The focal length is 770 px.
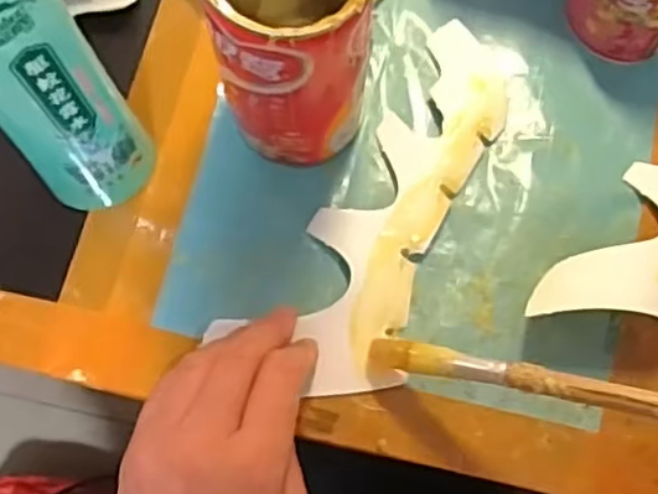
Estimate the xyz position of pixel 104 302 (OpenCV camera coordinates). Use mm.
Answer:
(-102, 27, 374)

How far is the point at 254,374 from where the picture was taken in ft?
1.045

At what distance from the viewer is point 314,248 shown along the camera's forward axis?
377 millimetres

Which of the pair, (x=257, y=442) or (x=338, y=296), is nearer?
(x=257, y=442)

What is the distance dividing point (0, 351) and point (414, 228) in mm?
197

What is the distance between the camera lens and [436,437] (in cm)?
35.2

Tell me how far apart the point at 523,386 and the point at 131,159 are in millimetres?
202

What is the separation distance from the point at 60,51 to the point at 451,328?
7.98 inches

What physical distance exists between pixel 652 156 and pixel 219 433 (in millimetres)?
262

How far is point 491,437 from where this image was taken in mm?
352

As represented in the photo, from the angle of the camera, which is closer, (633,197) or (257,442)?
(257,442)

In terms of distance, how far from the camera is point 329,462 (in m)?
0.744

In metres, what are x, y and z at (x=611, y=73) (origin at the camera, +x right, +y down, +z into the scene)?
(0.155, -0.094, 0.407)

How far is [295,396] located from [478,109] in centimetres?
17.5

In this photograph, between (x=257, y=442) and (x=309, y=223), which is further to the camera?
(x=309, y=223)

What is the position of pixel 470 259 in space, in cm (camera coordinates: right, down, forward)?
(7.1, 0.7, 37.5)

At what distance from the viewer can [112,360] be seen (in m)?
0.366

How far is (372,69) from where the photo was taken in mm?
407

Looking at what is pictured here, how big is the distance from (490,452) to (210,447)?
0.133m

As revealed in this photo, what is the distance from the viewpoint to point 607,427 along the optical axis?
0.355 meters

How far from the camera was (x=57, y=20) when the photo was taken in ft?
0.898
